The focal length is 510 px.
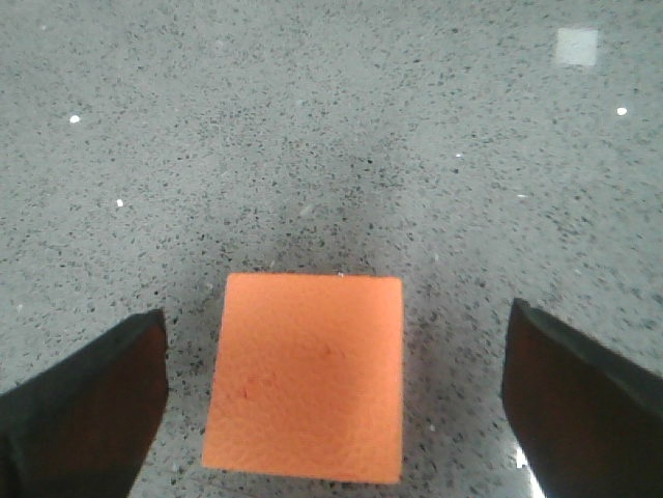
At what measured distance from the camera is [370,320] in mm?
163

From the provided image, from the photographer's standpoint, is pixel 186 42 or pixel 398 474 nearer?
pixel 398 474

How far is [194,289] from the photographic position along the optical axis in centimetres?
24.1

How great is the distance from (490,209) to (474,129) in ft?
0.141

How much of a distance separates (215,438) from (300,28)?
0.729 ft

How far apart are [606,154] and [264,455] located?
7.76 inches

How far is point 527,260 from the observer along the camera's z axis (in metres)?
0.223

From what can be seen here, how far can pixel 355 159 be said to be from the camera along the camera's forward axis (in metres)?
0.254

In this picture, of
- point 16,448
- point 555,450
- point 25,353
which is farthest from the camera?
point 25,353

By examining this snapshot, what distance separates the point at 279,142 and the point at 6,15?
8.43 inches

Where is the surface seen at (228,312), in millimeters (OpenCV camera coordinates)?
(-35, 29, 170)

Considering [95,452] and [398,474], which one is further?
[398,474]

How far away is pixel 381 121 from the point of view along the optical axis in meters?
0.260

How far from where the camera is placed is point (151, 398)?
0.324 feet

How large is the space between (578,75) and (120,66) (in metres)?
0.250

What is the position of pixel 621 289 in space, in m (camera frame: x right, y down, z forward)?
(0.120, 0.027, 0.214)

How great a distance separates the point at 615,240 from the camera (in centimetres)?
22.2

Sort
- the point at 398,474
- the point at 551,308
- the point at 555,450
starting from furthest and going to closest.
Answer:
the point at 551,308 > the point at 398,474 > the point at 555,450

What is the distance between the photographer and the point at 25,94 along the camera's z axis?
301 mm

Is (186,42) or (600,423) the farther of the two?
(186,42)

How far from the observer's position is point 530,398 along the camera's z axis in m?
0.095

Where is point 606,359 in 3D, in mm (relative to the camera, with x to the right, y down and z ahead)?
(43, 21, 81)

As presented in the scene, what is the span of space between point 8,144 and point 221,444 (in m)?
0.230
